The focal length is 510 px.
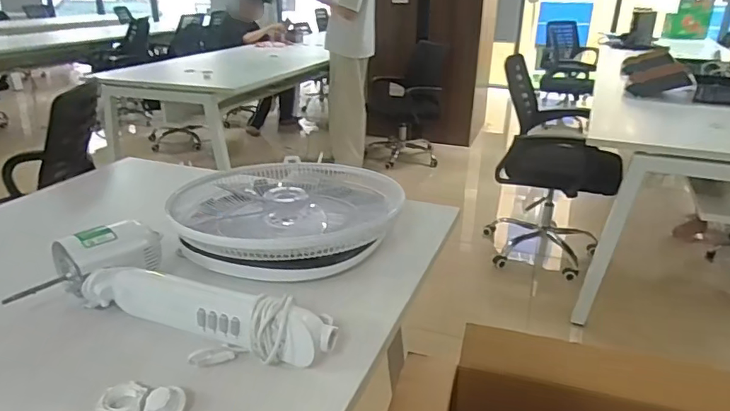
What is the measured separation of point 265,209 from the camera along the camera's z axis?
3.319 feet

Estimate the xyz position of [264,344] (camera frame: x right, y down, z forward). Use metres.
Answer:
(-0.130, 0.180, 0.657)

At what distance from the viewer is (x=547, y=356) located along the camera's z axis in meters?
1.182

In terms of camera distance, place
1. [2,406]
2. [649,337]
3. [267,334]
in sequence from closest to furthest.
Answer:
[267,334], [2,406], [649,337]

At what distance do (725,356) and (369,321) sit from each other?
1.899 m

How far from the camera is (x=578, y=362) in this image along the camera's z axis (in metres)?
1.164

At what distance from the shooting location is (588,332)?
2.105 metres

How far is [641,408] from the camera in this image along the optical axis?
109.0cm

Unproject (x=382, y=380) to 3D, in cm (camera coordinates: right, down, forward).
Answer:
(5.0, 52.1, 150.9)

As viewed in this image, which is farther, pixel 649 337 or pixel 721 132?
pixel 649 337

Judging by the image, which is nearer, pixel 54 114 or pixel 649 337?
pixel 54 114

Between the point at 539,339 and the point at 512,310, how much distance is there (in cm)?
146.8

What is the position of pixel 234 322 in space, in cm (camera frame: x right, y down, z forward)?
(-17.8, 15.9, 68.9)

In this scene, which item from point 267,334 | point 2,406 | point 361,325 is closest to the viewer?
point 267,334

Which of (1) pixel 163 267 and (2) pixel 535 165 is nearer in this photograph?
(1) pixel 163 267

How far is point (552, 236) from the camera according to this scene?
267.5 centimetres

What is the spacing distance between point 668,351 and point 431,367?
5.061ft

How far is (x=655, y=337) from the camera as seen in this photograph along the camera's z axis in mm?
2319

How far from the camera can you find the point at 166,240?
1049 mm

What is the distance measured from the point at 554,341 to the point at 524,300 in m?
1.409

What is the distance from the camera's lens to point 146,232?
0.876m

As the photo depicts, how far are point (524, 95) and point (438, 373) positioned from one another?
1864 millimetres

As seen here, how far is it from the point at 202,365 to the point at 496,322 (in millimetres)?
2217
